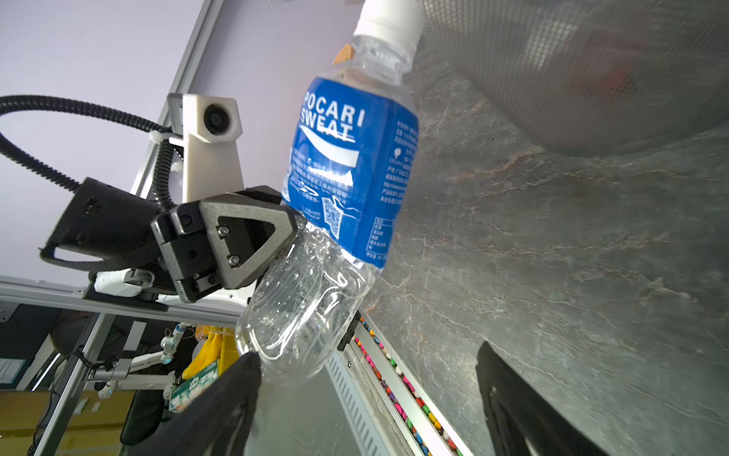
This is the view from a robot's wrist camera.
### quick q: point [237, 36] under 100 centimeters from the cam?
Yes.

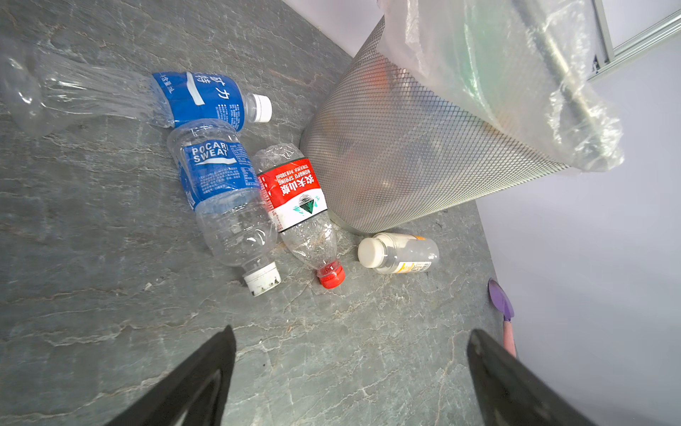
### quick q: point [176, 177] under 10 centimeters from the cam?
No.

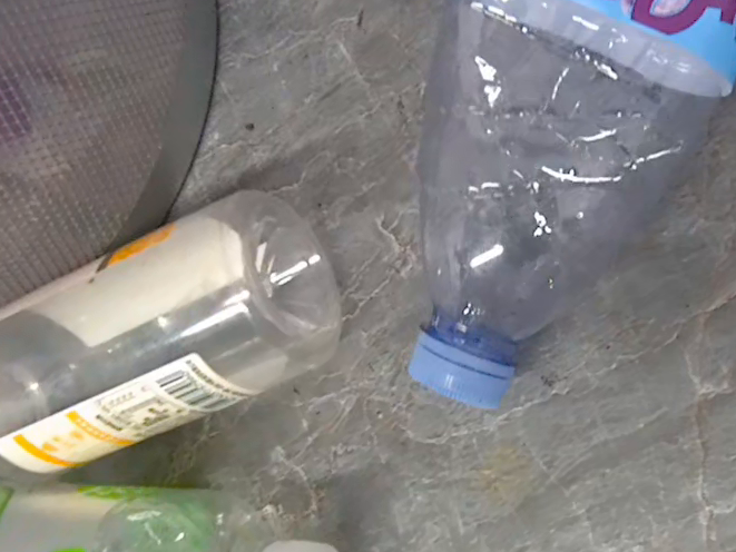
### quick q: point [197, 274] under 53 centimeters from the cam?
Yes.

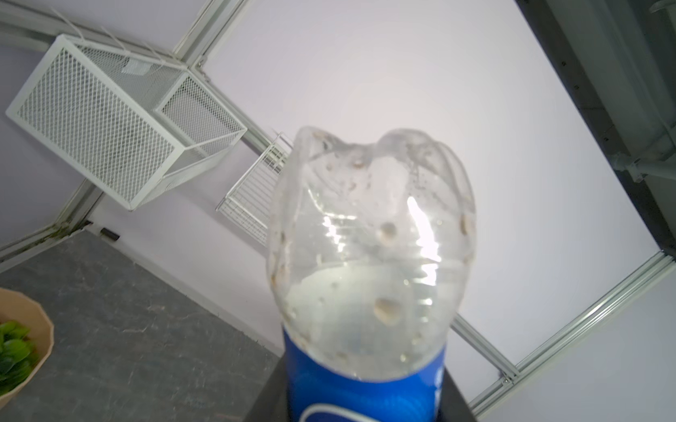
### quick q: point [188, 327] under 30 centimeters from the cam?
No.

